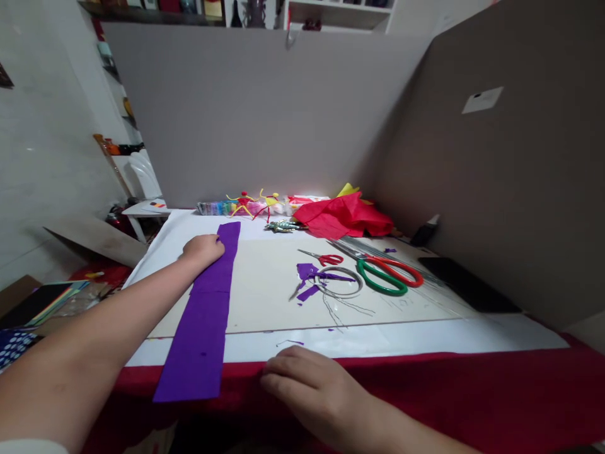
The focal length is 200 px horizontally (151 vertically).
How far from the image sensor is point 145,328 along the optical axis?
227 millimetres

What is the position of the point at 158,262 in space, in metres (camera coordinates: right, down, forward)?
(-0.318, 0.106, 0.389)

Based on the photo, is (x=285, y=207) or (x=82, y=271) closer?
(x=285, y=207)

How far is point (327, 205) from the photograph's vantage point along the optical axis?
0.64 meters

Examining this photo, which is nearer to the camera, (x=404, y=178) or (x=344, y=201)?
(x=344, y=201)

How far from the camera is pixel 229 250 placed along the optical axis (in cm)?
43.6

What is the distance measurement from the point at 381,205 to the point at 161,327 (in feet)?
2.48

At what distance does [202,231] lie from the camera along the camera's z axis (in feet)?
1.77

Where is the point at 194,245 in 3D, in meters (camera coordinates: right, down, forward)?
(-0.223, 0.051, 0.374)

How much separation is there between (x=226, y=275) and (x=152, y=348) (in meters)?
0.17

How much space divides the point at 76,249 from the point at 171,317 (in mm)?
1493

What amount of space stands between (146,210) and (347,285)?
1.58 metres

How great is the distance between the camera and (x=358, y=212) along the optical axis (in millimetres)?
632

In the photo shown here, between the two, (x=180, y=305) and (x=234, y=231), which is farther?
(x=234, y=231)

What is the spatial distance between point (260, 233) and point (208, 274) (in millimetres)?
228

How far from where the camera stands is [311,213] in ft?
2.05

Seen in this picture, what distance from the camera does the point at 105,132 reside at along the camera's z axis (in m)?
1.39

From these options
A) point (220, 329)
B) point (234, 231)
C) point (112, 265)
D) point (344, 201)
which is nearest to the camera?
point (220, 329)

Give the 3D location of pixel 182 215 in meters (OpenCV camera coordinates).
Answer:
(-0.422, -0.056, 0.632)

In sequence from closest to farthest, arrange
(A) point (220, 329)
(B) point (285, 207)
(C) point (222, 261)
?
(A) point (220, 329) < (C) point (222, 261) < (B) point (285, 207)

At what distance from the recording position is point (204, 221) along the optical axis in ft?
1.96

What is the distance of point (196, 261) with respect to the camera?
34.3 cm

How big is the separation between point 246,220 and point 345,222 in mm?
317
